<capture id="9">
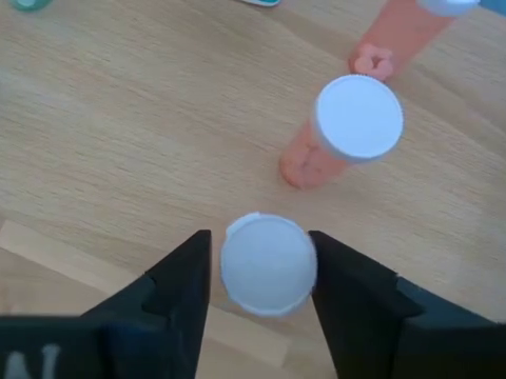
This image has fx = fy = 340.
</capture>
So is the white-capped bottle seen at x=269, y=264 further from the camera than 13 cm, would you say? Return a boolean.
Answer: false
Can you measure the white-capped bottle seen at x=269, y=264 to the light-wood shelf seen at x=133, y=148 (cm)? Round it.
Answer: 9
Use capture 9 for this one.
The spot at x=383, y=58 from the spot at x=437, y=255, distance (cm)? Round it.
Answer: 10
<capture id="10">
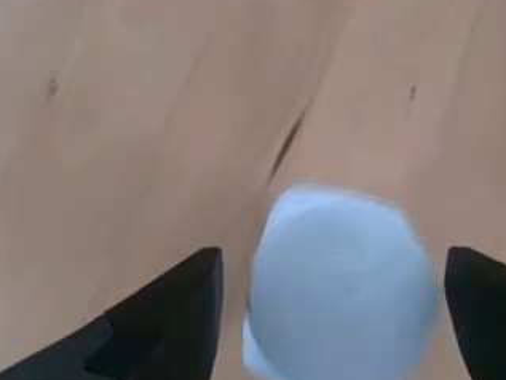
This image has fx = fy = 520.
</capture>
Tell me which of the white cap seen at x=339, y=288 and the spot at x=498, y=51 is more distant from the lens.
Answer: spot at x=498, y=51
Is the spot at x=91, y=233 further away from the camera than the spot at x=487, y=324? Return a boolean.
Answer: true
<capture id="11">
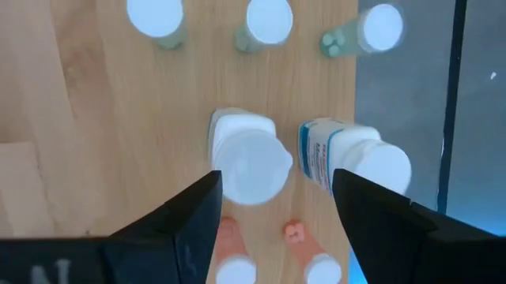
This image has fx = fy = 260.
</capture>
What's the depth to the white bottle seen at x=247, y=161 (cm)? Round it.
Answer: 12
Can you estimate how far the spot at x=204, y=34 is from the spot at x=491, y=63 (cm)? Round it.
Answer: 183
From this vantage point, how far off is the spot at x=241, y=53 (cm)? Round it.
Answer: 20
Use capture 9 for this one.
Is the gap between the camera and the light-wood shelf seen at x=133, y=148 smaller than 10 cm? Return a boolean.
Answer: false
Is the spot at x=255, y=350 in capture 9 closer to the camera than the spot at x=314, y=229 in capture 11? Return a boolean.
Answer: false
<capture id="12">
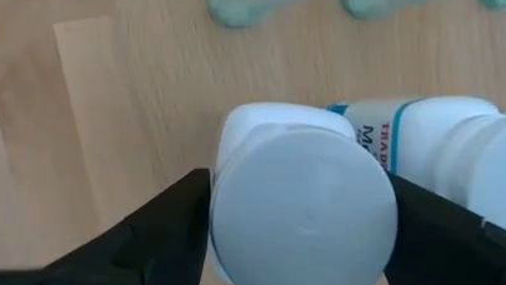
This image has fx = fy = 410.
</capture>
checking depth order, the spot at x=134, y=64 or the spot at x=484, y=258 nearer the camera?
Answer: spot at x=484, y=258
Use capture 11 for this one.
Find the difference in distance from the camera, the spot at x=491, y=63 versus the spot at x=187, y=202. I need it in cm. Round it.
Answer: 131
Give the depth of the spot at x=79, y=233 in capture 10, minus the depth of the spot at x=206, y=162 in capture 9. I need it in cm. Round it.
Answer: 3
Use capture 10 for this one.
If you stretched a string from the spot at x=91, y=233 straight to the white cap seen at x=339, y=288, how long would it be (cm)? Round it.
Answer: 11
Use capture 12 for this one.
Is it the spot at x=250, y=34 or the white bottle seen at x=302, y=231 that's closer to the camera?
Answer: white bottle seen at x=302, y=231
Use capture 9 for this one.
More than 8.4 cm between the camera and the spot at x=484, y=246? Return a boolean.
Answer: true
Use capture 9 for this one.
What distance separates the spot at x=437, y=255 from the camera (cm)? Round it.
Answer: 16
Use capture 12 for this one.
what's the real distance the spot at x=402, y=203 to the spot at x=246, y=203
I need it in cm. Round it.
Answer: 3
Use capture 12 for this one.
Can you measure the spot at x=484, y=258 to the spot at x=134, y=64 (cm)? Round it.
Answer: 13
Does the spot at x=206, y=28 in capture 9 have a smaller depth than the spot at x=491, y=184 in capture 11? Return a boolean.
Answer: true
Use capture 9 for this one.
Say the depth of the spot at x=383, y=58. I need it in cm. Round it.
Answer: 17
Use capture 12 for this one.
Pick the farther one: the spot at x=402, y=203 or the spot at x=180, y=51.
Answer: spot at x=180, y=51
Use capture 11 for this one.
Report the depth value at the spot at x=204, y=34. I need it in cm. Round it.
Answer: 19
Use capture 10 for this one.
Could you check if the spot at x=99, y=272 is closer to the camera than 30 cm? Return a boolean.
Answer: true
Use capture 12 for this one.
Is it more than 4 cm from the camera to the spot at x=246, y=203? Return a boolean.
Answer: true
